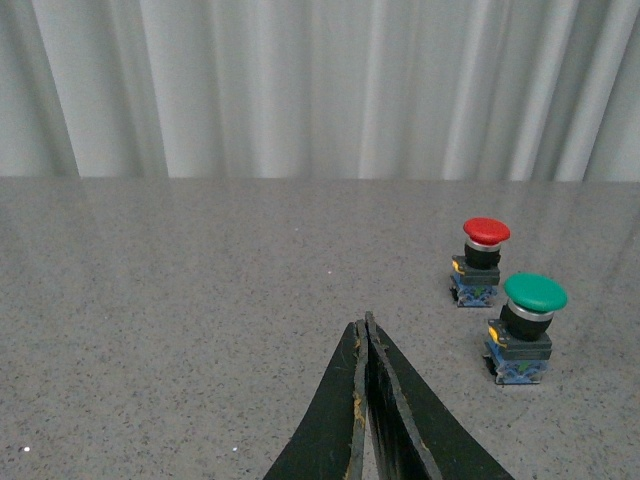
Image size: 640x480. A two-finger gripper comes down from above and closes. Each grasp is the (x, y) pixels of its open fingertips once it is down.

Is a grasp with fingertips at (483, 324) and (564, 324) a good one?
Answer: Yes

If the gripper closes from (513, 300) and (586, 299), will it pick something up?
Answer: No

